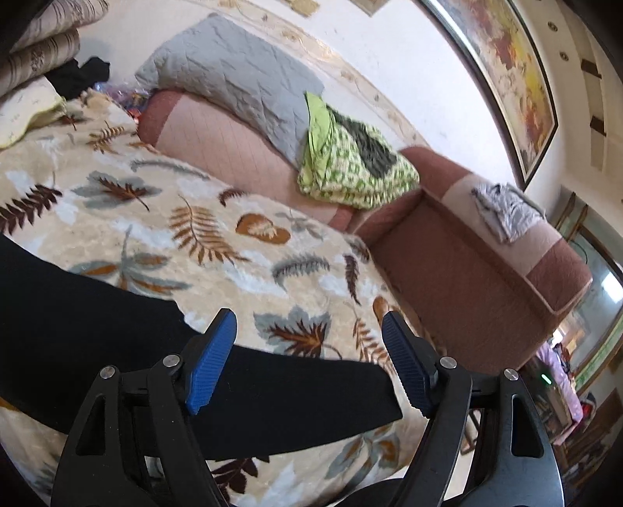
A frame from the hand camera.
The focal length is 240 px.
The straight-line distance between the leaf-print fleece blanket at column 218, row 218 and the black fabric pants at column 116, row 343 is 319 mm.
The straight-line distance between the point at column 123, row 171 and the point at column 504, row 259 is 920 mm.
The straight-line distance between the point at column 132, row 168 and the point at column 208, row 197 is 183 mm.
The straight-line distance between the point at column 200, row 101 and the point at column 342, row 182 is 482 mm.
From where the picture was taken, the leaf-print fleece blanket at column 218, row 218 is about 432 mm away.
